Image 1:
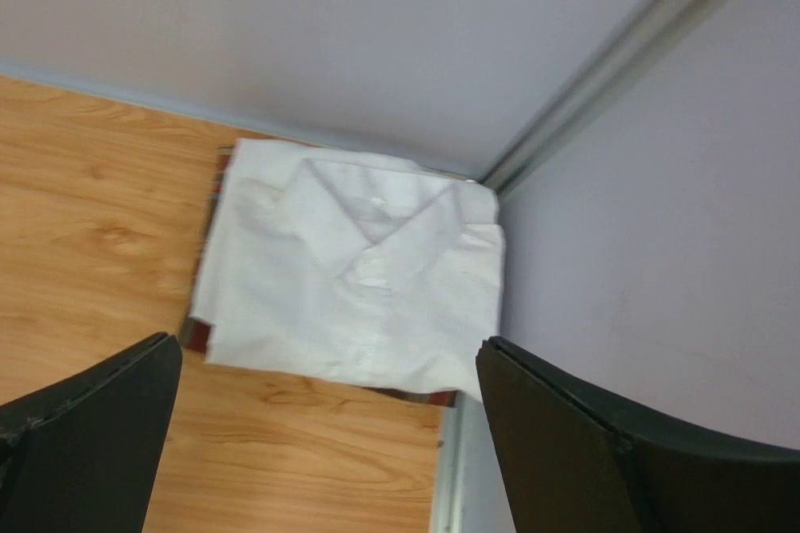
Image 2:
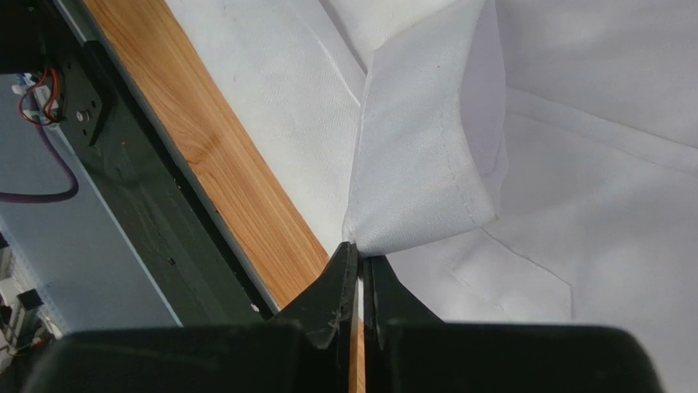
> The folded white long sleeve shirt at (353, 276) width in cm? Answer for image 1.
I'd put it at 30.1 centimeters.
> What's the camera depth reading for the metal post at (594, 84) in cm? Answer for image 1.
Close to 42.1 centimeters.
